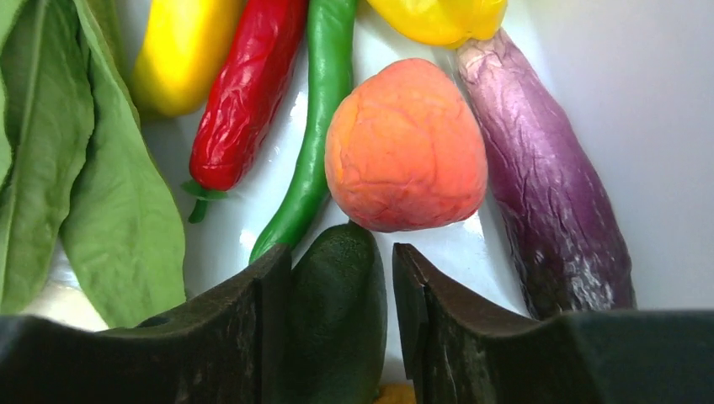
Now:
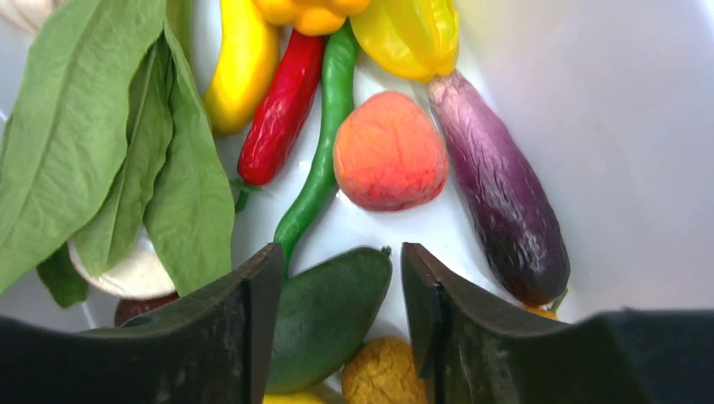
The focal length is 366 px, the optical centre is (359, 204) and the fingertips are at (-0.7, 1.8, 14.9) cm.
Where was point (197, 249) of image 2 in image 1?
[139, 281]
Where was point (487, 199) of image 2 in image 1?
[536, 227]
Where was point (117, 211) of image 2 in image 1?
[9, 241]
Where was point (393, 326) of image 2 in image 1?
[399, 363]
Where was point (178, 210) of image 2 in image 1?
[109, 229]
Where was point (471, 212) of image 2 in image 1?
[509, 240]
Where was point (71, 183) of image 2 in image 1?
out of view
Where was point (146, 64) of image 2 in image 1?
[31, 16]
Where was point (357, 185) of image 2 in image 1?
[361, 199]
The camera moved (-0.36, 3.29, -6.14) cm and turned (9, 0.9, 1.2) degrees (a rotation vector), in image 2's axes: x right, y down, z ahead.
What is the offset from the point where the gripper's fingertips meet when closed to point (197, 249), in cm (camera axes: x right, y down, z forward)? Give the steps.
In image 1: (139, 281)
Lens distortion: small
Corrected for the turn = (139, 281) rotated by (-9, -0.9, -1.2) degrees = (122, 350)
Disparity in y = 350 - 249 = 101 px
Pixels from centre = 350 - 204 = 146 px
Depth = (focal length * move down - pixels from centre * move ahead) / disparity = (366 * 3.29 - 146 * (-6.14)) / 101 = (1204.14 - (-896.44)) / 101 = 2100.58 / 101 = 20.8 cm
Right of the camera = (x - centre x) * depth / focal length = (197 - 359) * 20.8 / 366 = -9.2 cm
Down from the camera = (y - centre y) * depth / focal length = (249 - 204) * 20.8 / 366 = 2.6 cm
Offset = (right, down, depth) - fingertips = (-9.2, 2.6, 20.8) - (-0.7, 1.8, 14.9) = (-8.5, 0.8, 5.9) cm
Between the fingers? no
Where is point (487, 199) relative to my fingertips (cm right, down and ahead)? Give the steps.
In image 1: (536, 227)
Lens distortion: small
Corrected for the turn = (536, 227) rotated by (-9, -0.9, -1.2) degrees = (534, 282)
Disparity in y = 282 - 199 = 83 px
Pixels from centre = 282 - 204 = 78 px
Depth = (focal length * move down - pixels from centre * move ahead) / disparity = (366 * 3.29 - 78 * (-6.14)) / 83 = (1204.14 - (-478.92)) / 83 = 1683.06 / 83 = 20.3 cm
Right of the camera = (x - centre x) * depth / focal length = (487 - 359) * 20.3 / 366 = 7.1 cm
Down from the camera = (y - centre y) * depth / focal length = (199 - 204) * 20.3 / 366 = -0.3 cm
Offset = (right, down, depth) - fingertips = (7.1, -0.3, 20.3) - (-0.7, 1.8, 14.9) = (7.8, -2.1, 5.4) cm
Between the fingers? no
